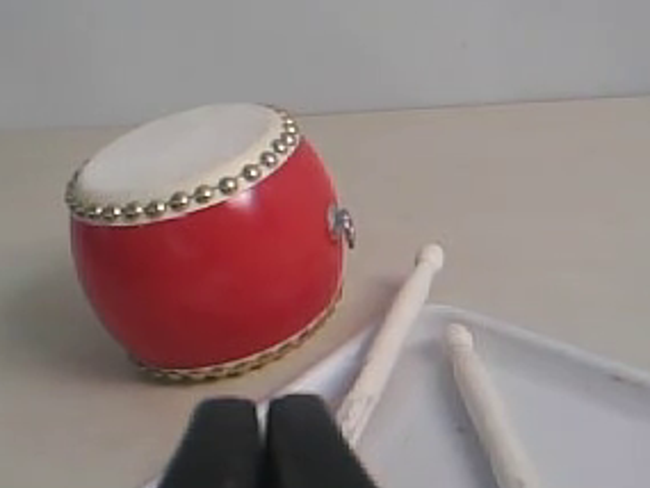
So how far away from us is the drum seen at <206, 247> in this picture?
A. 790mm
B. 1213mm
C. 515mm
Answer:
C.
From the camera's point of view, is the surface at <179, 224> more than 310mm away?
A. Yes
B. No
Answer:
A.
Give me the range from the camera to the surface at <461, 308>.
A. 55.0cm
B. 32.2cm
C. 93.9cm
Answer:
A.
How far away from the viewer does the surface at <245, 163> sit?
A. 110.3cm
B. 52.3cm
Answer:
B.
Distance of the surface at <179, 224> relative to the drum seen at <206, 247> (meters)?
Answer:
0.016m.
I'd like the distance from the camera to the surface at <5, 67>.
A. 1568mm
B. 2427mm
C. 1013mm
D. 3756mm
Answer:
C.
